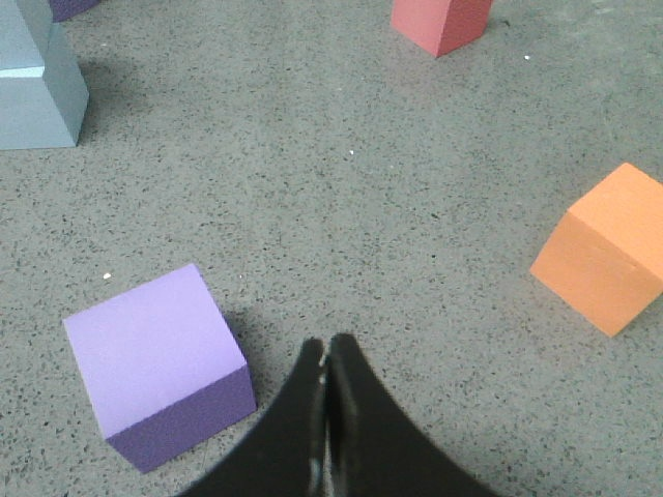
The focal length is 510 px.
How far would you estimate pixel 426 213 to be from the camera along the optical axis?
34.9 centimetres

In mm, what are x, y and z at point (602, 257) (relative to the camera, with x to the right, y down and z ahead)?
(146, 11, 275)

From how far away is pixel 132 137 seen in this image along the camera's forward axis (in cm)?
37.8

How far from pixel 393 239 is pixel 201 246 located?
4.86 inches

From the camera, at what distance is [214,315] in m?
0.231

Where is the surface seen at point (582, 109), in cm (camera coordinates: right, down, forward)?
(20.9, -10.4, 42.2)

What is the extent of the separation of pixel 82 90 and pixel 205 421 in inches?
10.90

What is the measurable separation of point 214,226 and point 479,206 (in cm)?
18.1

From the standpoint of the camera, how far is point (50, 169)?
1.169ft

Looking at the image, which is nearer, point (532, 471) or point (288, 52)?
point (532, 471)

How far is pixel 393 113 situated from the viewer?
0.408m

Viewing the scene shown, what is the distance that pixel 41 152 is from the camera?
1.198 ft

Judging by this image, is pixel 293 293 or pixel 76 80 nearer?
pixel 293 293

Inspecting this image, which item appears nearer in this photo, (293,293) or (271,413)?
(271,413)

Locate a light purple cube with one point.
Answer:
(156,362)

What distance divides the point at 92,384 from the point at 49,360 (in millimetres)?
84

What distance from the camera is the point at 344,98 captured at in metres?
0.416

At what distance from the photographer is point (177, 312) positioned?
232 mm
